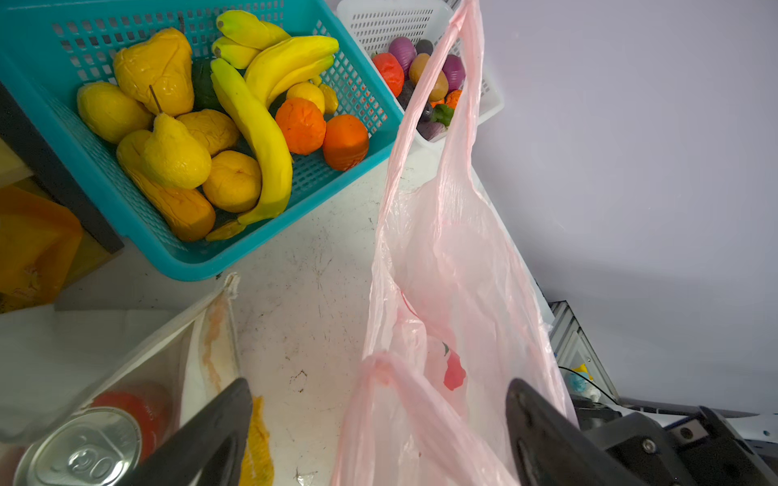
Prompt: The orange fruit seen at 298,117 is the goal: which vertical direction on screen gets the teal basket seen at 63,41 there?
Response: down

Prompt: Right or left — which way should the gripper go to back away from the teal basket seen at 63,41?
Response: right

Prompt: Which way across the photo must the orange fruit seen at 298,117 be dragged so that it reaches the teal basket seen at 63,41? Answer right or left.
Response: left

